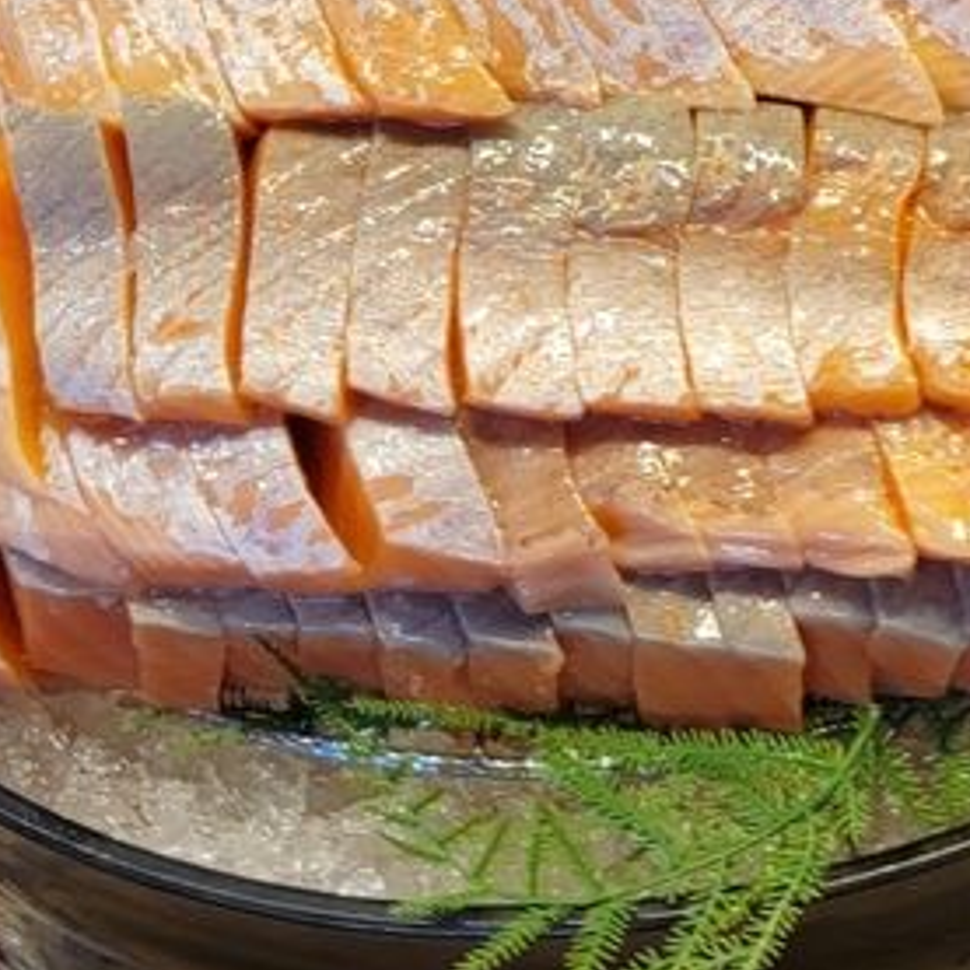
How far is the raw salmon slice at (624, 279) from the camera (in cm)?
46.3
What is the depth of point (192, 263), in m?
0.468
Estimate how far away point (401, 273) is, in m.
0.463
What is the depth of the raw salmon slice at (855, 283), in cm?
46.2
